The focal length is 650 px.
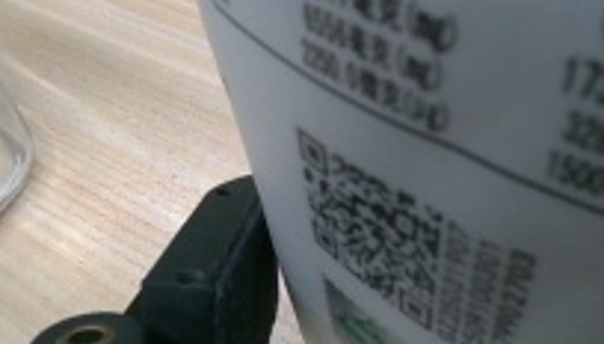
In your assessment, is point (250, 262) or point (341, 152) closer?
point (341, 152)

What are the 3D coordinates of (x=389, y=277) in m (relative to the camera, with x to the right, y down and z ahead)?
(0.009, 0.010, 0.062)

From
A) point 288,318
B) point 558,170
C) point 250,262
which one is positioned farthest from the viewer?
point 288,318

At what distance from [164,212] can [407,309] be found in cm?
10.1

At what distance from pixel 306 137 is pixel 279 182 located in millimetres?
10

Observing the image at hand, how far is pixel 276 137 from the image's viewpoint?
0.06 m

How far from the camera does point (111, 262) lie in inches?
5.80

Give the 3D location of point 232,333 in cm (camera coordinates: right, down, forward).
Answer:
(-0.8, 1.9, 7.7)

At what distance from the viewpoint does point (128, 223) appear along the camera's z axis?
6.07 inches

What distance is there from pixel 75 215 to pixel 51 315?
2.7cm

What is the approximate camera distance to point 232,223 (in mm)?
85

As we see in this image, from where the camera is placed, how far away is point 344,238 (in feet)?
0.21

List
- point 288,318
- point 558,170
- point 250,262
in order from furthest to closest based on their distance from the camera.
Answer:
point 288,318 → point 250,262 → point 558,170

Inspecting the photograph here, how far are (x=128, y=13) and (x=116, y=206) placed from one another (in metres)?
0.08

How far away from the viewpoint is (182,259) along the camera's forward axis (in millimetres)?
78

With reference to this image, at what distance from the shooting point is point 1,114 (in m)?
0.18

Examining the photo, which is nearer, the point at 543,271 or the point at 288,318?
the point at 543,271

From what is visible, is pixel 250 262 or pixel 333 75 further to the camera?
pixel 250 262

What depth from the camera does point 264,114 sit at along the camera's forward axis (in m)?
0.06

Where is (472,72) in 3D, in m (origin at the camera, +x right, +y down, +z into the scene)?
(0.012, -0.007, 0.044)

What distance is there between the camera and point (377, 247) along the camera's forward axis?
61 millimetres

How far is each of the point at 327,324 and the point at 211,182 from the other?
0.09 meters

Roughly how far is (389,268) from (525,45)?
0.092ft
